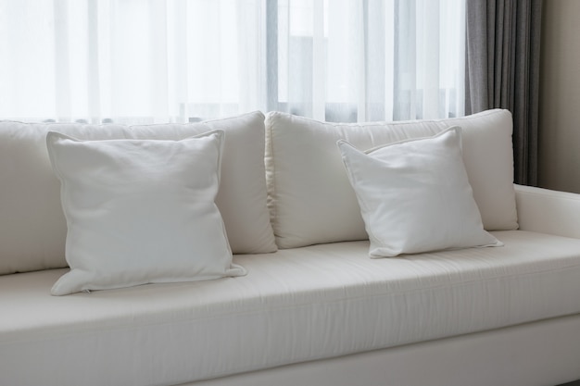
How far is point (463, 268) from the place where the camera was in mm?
2117

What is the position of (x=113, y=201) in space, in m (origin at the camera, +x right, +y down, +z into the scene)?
(-0.49, 0.02, 1.92)

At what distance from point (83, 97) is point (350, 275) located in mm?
1297

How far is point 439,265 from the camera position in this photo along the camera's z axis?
214cm

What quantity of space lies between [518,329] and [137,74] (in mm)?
1678

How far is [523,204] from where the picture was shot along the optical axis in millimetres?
2812

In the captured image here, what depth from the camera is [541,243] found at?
8.02 ft

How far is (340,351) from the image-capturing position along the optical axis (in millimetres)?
1905

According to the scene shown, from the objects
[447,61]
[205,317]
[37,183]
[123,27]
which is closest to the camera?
[205,317]

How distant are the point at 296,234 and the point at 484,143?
0.88 m

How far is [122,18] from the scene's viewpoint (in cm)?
269

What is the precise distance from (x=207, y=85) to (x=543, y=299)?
60.3 inches

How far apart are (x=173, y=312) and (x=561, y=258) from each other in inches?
50.7

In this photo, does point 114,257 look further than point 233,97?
No

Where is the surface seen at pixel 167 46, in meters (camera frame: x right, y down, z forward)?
(-0.49, -0.58, 2.77)

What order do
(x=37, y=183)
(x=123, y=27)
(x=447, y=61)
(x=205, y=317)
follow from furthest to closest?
(x=447, y=61) > (x=123, y=27) > (x=37, y=183) > (x=205, y=317)

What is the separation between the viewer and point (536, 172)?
371 cm

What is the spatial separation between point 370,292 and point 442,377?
1.19 ft

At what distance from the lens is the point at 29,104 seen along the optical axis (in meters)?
2.56

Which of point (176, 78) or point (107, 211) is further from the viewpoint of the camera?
point (176, 78)

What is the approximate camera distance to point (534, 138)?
366cm

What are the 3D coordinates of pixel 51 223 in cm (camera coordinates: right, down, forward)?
(-71, 9, 207)
